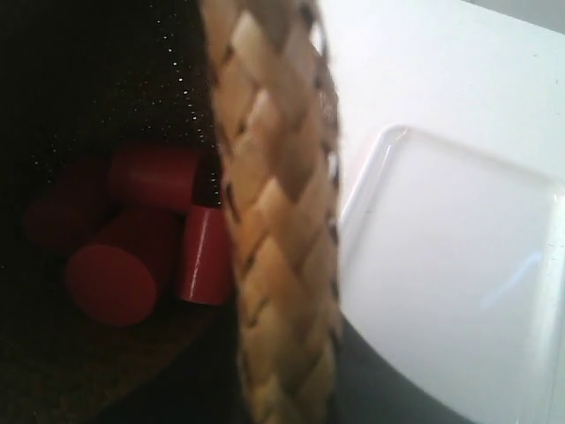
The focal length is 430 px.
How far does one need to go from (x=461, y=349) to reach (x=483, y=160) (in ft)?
0.625

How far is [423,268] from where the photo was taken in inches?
14.96

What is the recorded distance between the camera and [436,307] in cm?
36.2

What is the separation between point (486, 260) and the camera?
38.4 centimetres

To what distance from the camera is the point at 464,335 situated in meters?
0.351

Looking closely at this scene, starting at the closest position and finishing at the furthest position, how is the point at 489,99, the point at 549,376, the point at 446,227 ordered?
1. the point at 549,376
2. the point at 446,227
3. the point at 489,99

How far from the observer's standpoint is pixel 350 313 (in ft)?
1.184

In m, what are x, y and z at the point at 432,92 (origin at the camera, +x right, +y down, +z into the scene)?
(0.166, -0.110, 0.485)

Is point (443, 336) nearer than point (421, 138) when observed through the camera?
Yes

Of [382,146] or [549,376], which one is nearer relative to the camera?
[549,376]

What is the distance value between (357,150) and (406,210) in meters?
0.080

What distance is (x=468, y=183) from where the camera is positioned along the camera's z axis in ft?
1.392

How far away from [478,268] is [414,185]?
9.5 cm

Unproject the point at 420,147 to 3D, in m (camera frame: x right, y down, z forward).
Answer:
(0.142, -0.045, 0.446)

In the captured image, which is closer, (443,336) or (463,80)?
(443,336)

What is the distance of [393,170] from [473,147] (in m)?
0.088

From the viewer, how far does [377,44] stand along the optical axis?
524mm

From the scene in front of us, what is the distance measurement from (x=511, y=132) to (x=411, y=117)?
4.00 inches

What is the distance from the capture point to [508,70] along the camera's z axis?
19.74 inches

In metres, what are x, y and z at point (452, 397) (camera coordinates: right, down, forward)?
(0.127, 0.153, 0.328)

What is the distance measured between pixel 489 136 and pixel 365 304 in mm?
227

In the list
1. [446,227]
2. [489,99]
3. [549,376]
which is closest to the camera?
[549,376]

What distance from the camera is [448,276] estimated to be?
0.377 meters
